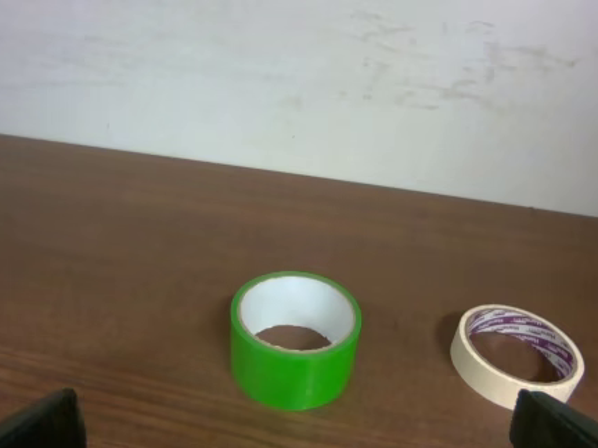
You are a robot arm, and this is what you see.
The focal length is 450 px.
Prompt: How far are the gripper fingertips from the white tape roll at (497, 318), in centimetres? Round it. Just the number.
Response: 32

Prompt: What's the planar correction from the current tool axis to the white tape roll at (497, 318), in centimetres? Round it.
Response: right 16 and down 14

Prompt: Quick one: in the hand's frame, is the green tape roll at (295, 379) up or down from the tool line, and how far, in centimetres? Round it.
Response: down 12

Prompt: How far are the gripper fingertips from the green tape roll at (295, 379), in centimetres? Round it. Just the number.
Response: 19

